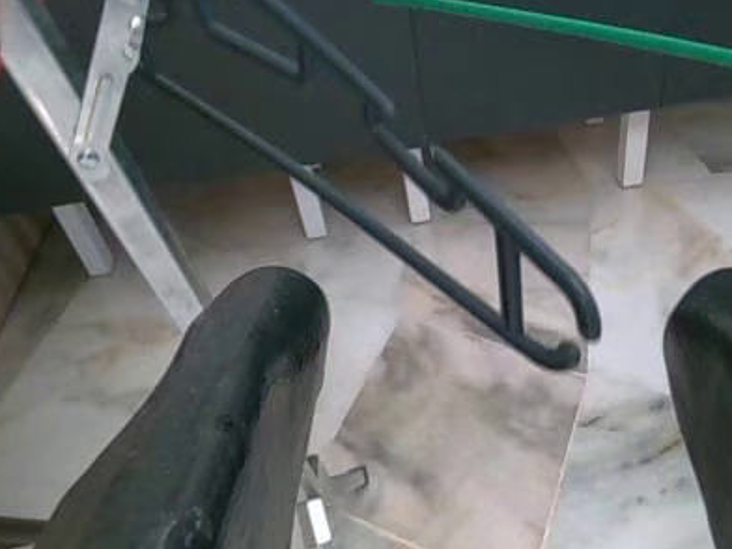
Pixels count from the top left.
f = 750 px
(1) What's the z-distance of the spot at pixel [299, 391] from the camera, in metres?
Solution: around 0.092 m
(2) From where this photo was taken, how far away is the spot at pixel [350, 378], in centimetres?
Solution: around 109.9 cm
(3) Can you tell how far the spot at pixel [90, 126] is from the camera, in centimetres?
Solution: around 30.3 cm
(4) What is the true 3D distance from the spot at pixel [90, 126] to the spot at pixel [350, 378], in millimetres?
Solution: around 827 mm
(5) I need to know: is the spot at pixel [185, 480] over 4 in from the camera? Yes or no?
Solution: no
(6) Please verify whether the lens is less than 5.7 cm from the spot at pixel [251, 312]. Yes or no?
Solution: no
